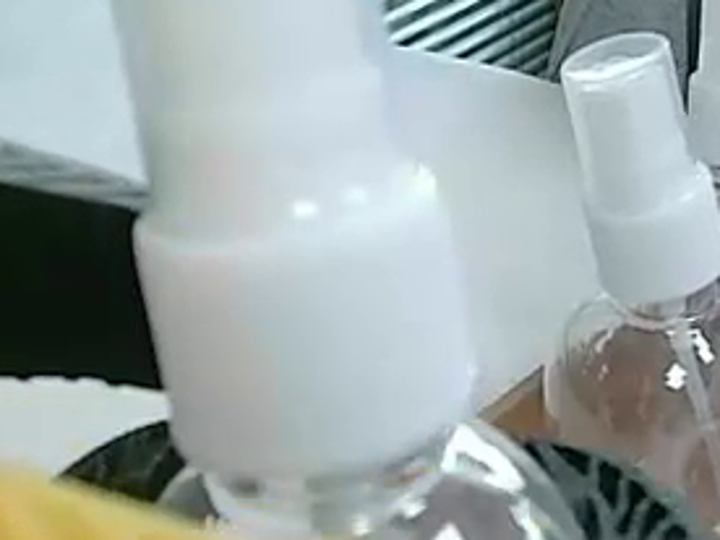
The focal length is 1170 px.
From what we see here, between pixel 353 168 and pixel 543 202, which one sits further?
pixel 543 202

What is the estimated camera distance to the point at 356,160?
0.102 m

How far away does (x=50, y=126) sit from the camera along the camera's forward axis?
1.889 feet

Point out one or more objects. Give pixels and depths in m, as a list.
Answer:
- bottle (288, 296): 0.101 m

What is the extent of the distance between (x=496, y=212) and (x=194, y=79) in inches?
15.70

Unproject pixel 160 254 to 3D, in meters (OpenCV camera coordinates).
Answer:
(-0.018, -0.001, 0.104)

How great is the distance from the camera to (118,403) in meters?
0.382

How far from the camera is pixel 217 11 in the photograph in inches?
3.81

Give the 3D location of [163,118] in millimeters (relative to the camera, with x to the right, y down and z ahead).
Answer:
(-17, -13, 101)

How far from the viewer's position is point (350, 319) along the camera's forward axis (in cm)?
10.3

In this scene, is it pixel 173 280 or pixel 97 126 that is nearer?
pixel 173 280

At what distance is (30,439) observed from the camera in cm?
36.7

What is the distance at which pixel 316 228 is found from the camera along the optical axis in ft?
0.329

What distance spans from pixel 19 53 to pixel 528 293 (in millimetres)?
366

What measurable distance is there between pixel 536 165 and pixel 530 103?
2.93 inches

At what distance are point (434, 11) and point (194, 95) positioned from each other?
4.003 feet

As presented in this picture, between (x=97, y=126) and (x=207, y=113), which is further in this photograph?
(x=97, y=126)

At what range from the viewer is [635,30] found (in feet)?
1.678
